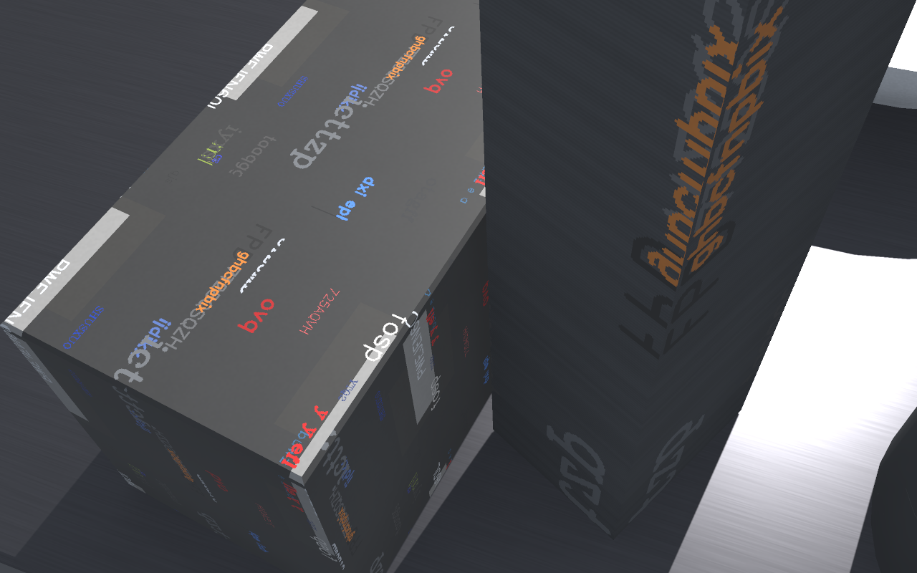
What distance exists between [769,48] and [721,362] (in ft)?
0.294

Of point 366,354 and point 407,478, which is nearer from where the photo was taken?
point 366,354

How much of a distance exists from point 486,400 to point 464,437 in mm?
12

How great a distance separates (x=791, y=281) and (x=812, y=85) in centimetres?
6.9

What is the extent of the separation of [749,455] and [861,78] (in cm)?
11.4

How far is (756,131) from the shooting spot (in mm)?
117

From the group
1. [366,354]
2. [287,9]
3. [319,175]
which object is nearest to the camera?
[366,354]

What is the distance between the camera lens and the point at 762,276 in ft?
0.537

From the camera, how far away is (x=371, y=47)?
0.672 feet

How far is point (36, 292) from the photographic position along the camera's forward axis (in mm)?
172

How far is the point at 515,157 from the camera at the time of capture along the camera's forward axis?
144 millimetres

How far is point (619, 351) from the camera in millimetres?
156

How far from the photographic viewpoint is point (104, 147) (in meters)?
0.290

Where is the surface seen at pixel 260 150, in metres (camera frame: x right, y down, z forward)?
(-0.039, -0.027, 0.189)

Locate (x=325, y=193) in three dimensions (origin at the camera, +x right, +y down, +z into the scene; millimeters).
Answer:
(-25, -18, 182)

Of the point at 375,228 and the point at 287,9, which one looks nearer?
the point at 375,228

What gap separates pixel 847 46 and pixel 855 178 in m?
0.161

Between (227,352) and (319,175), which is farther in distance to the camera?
(319,175)

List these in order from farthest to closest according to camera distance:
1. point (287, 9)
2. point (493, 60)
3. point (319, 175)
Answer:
point (287, 9) > point (319, 175) > point (493, 60)

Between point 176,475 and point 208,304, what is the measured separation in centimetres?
4.4

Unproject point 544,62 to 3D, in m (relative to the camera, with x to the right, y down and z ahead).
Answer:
(0.011, -0.029, 0.124)

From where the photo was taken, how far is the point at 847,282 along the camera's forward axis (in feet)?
0.823

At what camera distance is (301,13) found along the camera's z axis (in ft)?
0.696
